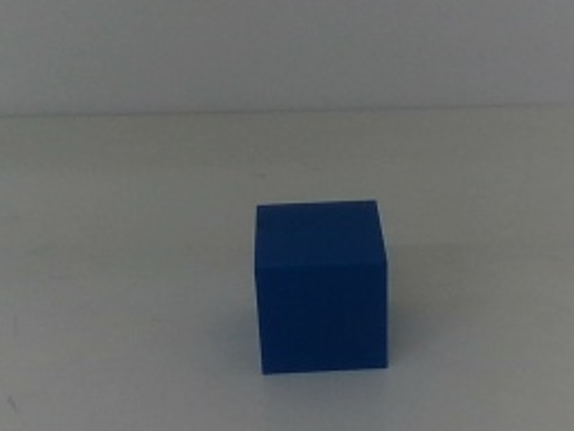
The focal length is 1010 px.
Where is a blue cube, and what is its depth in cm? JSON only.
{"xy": [322, 286], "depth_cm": 38.3}
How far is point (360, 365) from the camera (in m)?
0.404
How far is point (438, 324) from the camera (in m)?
0.433
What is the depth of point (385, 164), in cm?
58.0
